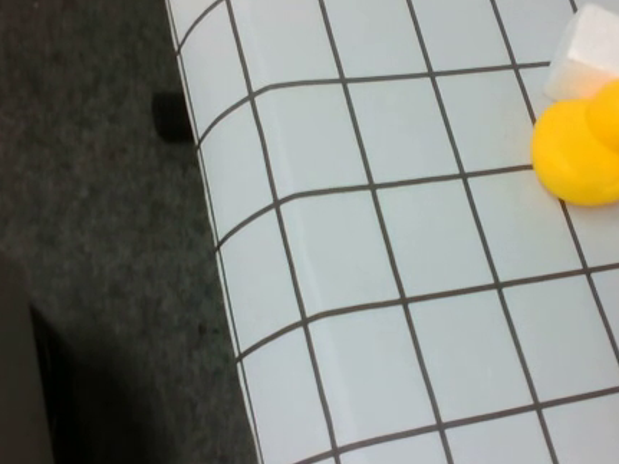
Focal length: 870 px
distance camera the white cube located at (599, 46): 0.367 meters, roughly.
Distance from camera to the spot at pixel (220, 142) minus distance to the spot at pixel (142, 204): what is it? I'd say -0.657 meters.
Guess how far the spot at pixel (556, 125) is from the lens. Close to 0.367 meters.
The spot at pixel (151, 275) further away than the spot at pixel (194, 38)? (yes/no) Yes
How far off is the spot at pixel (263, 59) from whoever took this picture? It's 0.382 meters away.
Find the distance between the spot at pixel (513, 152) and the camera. 0.386 meters from the camera.
